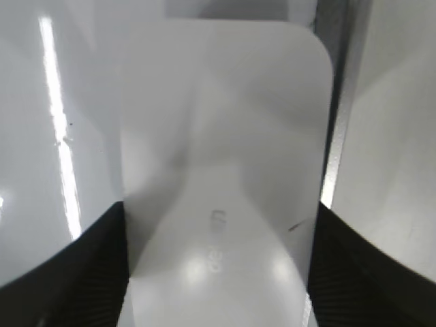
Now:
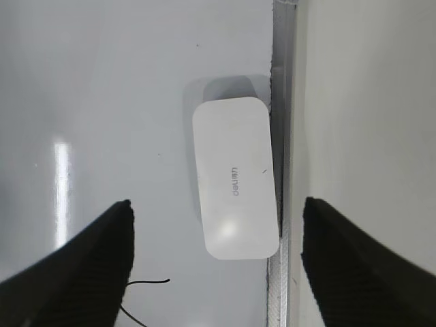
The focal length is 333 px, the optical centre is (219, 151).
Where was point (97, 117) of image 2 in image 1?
out of view
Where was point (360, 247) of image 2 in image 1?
on the gripper
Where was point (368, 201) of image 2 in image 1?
out of view
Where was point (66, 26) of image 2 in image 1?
out of view
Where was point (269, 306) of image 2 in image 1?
out of view
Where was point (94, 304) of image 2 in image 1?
on the gripper
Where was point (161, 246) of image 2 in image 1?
hidden
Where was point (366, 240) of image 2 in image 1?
on the gripper
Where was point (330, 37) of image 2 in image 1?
out of view
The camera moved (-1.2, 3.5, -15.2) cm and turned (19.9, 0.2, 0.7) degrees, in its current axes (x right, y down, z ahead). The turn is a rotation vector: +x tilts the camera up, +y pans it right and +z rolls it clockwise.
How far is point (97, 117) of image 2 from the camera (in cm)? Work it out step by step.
In image 1: out of view, so can't triangulate
Depth by eye ≈ 29.6 cm
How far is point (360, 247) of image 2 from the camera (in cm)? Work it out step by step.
In image 1: it moves with the camera, so can't triangulate
Depth by eye ≈ 8.5 cm
